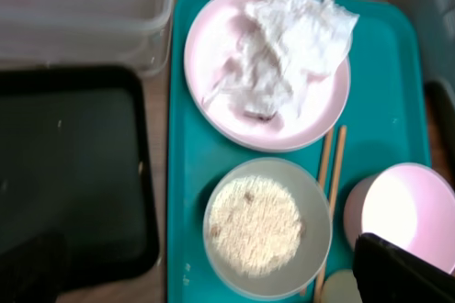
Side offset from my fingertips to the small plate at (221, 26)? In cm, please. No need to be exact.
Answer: 1 cm to the right
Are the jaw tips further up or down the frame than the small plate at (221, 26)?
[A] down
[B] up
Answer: A
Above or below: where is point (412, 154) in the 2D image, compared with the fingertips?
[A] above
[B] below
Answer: A
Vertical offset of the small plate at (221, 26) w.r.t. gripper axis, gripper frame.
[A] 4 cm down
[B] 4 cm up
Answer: B
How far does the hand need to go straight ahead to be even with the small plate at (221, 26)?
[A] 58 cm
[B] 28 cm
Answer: B
